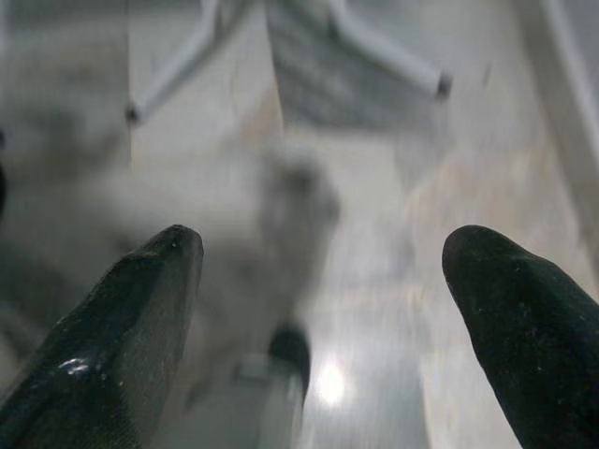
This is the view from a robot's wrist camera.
camera-to-surface at (416,215) distance = 67.3 cm
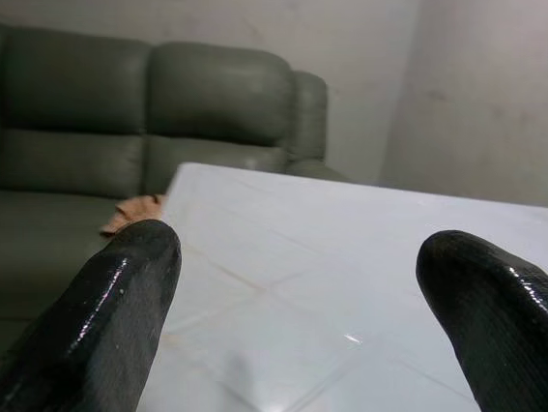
camera-to-surface at (495,357) distance = 7.1 cm
